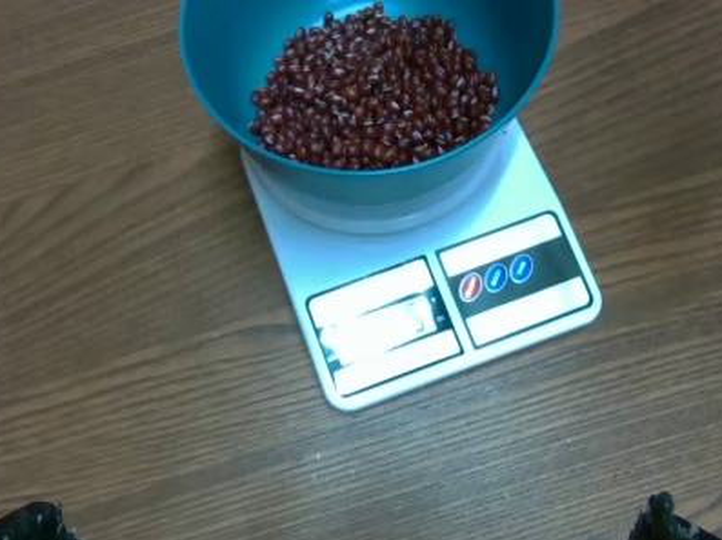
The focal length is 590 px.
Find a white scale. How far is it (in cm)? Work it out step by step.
Location: (437, 282)
Edge pixels: (286, 286), (555, 193)
Size in pixels = √((555 - 286)² + (286 - 193)²) = 285 px
Actual size ≈ 15.3 cm
Distance = focal length × actual size / size in pixels = 590 × 15.3 / 285 = 31.7 cm
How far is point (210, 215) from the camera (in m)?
0.351
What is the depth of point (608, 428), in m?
0.303
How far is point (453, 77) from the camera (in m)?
0.303
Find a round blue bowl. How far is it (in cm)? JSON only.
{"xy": [235, 30], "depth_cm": 29.6}
